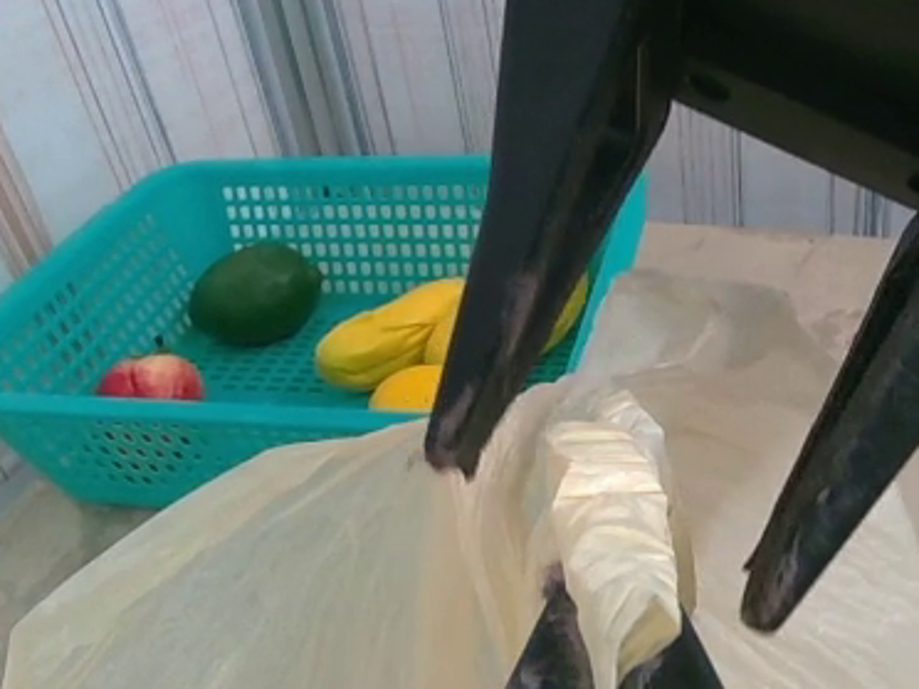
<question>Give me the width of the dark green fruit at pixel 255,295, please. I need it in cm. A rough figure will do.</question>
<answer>It's about 8 centimeters across.</answer>
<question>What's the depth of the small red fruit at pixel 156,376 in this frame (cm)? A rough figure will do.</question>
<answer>It's 55 centimeters away.</answer>
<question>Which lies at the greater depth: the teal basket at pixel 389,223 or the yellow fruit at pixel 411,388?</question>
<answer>The more distant is the teal basket.</answer>
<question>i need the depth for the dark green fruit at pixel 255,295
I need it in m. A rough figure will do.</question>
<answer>0.62 meters or so.</answer>
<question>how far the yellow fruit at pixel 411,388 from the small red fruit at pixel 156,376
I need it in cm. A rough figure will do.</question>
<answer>My estimate is 16 centimeters.</answer>
